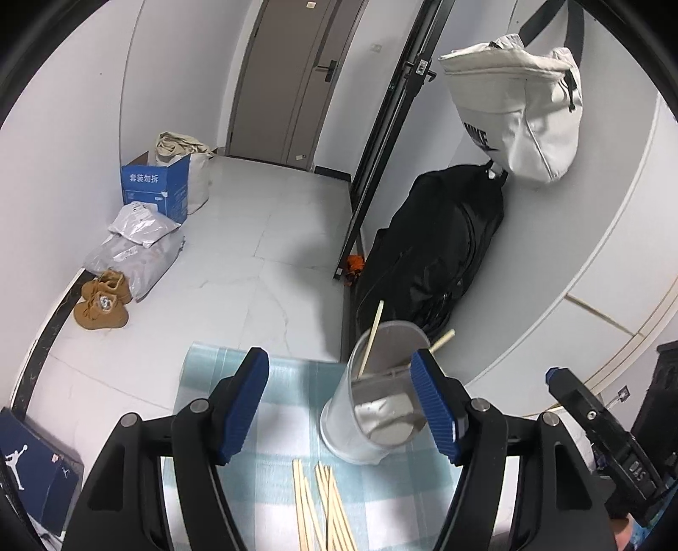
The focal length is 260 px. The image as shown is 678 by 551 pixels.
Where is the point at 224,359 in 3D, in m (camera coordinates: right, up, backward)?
(-0.170, -0.103, -0.353)

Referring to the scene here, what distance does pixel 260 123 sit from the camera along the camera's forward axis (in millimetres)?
1898

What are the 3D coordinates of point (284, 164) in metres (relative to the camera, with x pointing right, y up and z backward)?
(-0.501, 1.165, -2.192)

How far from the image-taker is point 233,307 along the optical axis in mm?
930

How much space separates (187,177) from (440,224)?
4.014 feet

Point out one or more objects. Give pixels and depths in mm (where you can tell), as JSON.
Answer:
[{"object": "blue-checked cloth", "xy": [276, 466], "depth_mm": 265}, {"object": "shoebox", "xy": [34, 471]}, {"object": "round metal utensil holder", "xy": [373, 407], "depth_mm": 269}, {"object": "blue carton", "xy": [155, 191], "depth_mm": 885}, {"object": "white bag", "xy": [517, 106], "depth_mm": 209}]

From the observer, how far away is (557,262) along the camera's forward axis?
28.7 cm

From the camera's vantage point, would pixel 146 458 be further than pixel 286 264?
No

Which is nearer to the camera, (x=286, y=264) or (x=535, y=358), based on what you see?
(x=535, y=358)

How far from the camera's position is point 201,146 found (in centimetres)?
107.5

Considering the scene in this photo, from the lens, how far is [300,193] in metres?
1.821

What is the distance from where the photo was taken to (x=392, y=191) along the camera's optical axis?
1098mm

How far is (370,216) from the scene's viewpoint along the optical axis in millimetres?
1356

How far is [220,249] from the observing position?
1.132 meters

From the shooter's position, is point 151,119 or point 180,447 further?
point 151,119

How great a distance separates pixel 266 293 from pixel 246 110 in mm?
1835

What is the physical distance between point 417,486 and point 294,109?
8.014 ft

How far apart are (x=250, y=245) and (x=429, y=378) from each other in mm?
1259
